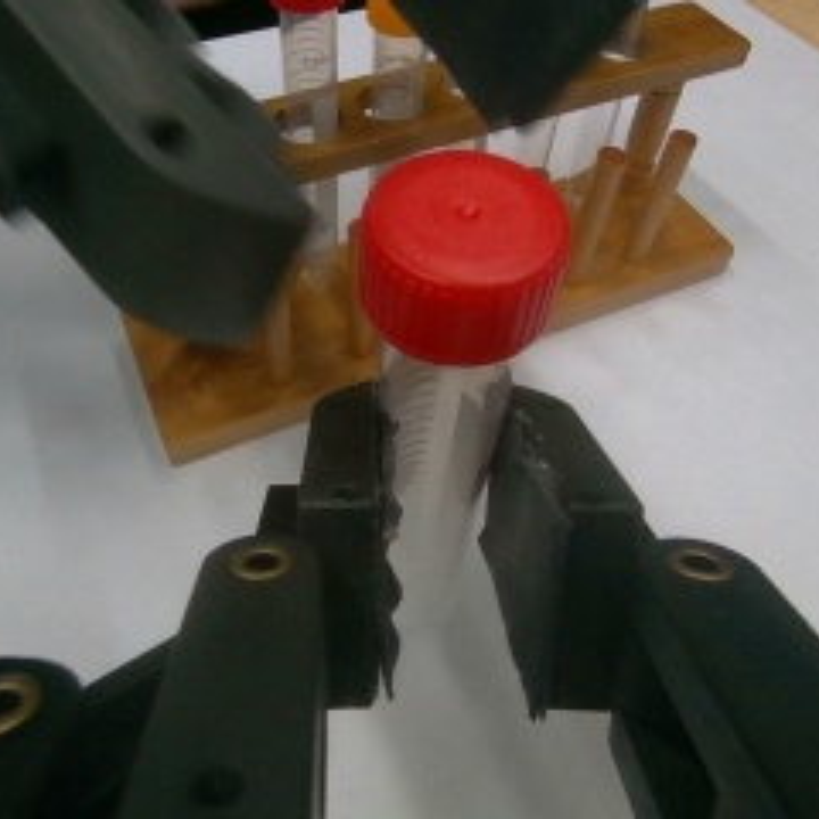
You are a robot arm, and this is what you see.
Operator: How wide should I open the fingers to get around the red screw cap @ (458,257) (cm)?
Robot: 1.6 centimeters
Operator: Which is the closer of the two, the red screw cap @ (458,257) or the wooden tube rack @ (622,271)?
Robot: The red screw cap
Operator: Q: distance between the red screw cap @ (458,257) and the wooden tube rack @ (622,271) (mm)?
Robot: 259 millimeters
